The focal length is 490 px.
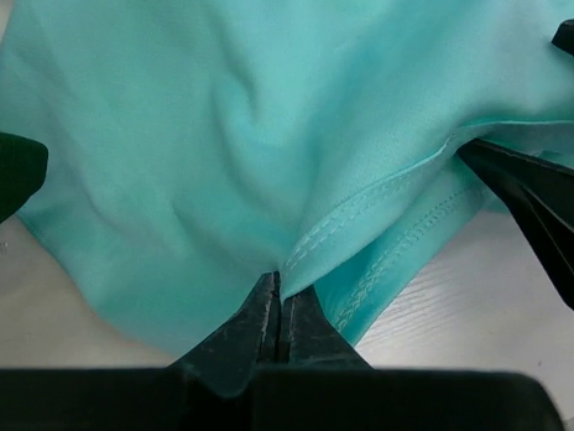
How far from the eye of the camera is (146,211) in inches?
8.96

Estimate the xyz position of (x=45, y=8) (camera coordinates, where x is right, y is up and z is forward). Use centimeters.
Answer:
(-10.5, 9.0, 21.6)

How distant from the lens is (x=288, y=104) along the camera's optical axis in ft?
0.691

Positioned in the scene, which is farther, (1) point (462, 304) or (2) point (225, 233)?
(1) point (462, 304)

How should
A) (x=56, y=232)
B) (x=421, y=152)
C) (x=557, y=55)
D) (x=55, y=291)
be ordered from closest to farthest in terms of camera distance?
(x=421, y=152), (x=557, y=55), (x=56, y=232), (x=55, y=291)

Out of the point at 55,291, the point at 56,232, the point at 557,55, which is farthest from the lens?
the point at 55,291

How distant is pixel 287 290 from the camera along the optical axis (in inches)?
5.02

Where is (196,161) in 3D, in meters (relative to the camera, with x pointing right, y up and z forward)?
(-0.041, 0.024, 0.223)

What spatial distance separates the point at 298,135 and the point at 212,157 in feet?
0.135

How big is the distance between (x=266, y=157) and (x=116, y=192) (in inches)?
2.90

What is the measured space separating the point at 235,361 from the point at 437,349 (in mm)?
226

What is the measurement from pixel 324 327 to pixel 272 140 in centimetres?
12.2

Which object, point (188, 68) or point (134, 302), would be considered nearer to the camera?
point (188, 68)

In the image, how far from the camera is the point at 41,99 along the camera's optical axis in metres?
0.224

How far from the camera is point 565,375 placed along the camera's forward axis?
0.287 metres

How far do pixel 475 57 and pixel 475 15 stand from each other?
0.077ft

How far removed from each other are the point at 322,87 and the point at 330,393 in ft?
0.629

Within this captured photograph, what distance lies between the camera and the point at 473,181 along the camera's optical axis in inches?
7.51

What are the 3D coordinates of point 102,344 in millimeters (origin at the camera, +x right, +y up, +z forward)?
(-100, -70, 265)

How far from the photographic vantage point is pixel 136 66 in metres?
0.223

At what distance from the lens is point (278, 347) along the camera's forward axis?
3.65 inches

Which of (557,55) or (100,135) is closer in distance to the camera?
(557,55)

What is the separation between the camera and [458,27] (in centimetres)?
19.2
